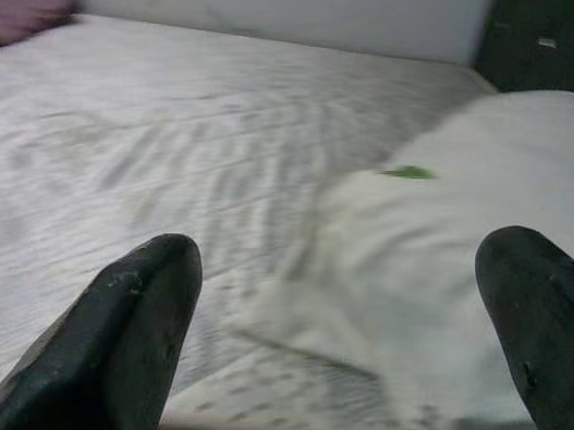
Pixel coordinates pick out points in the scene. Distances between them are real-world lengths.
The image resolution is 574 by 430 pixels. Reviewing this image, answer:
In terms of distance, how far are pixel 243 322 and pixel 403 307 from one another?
0.14 m

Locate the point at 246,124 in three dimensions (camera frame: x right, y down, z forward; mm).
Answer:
(-70, -157, 780)

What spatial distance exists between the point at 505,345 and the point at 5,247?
484 mm

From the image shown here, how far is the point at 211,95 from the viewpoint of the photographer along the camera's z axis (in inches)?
34.56

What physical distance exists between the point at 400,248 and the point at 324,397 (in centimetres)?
13.1

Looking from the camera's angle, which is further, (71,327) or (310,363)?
(310,363)

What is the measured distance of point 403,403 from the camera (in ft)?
1.07

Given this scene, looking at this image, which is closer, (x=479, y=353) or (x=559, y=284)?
(x=559, y=284)

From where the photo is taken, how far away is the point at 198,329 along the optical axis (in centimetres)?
38.4

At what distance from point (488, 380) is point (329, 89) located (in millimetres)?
812

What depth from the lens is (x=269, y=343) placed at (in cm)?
37.7

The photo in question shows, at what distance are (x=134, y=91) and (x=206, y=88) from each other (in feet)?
0.45

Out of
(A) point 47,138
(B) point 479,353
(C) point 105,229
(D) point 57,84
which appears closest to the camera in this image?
(B) point 479,353

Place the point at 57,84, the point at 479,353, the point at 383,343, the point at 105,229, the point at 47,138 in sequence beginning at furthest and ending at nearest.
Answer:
the point at 57,84, the point at 47,138, the point at 105,229, the point at 383,343, the point at 479,353

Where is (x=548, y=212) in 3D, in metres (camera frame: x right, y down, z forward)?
(0.200, -0.002, 0.325)

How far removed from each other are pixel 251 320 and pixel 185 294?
30.5 cm

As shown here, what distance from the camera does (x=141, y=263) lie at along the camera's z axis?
0.08 m

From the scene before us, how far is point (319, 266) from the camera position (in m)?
0.38

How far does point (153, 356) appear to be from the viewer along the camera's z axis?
75 millimetres

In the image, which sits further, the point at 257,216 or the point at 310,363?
the point at 257,216

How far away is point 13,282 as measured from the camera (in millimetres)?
410

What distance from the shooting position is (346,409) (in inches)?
12.97

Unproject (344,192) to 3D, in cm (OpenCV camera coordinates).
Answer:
(5.1, -2.0, 39.2)
